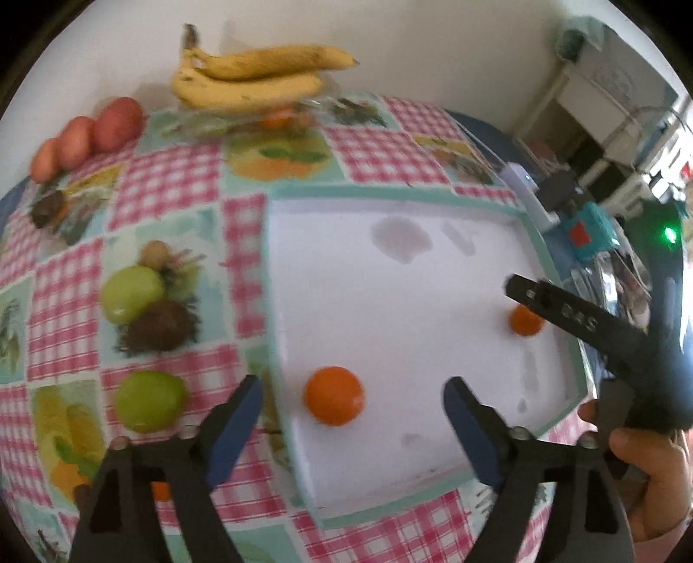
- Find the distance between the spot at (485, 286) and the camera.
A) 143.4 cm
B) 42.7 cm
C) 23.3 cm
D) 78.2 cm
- C) 23.3 cm
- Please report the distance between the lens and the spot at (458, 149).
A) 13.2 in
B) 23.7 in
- A) 13.2 in
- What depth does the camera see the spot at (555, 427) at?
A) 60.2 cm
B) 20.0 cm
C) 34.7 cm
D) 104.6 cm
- B) 20.0 cm
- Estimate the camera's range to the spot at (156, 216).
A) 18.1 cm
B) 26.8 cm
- A) 18.1 cm
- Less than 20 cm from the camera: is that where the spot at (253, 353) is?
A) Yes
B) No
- A) Yes
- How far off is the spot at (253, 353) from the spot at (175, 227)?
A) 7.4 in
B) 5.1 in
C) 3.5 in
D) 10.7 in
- B) 5.1 in
